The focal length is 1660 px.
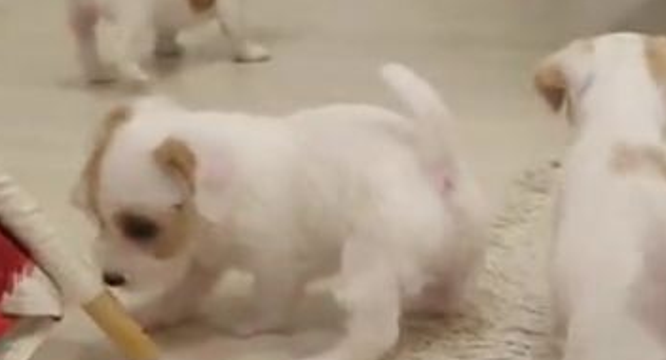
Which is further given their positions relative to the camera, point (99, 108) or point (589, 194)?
point (99, 108)

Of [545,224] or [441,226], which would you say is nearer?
[441,226]

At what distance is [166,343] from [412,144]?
0.26 meters

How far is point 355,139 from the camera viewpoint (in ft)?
4.17

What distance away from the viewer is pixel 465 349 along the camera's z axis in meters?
1.28

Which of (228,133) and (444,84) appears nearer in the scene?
(228,133)

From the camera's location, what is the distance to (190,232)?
126cm

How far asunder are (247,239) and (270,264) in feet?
0.11

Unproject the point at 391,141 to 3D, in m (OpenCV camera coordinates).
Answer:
(0.04, -0.03, 1.27)

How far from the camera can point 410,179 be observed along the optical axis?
1.25 m

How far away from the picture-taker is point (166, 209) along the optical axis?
1236 mm

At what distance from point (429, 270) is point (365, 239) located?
66mm

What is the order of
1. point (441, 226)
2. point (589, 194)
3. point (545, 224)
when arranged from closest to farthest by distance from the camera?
point (589, 194) → point (441, 226) → point (545, 224)

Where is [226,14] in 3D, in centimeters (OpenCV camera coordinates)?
(-14, -21, 216)

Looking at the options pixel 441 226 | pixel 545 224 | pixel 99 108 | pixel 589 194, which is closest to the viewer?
pixel 589 194

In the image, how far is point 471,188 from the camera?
1.28 metres

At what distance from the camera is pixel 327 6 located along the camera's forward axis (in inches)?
98.8

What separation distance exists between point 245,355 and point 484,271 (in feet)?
0.76

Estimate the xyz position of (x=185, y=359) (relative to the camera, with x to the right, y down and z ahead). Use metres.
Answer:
(-0.11, 0.14, 1.32)

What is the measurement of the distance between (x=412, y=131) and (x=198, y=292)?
0.23 m

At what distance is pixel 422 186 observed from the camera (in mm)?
1246

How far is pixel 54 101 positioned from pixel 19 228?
791mm

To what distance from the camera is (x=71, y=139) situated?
188cm
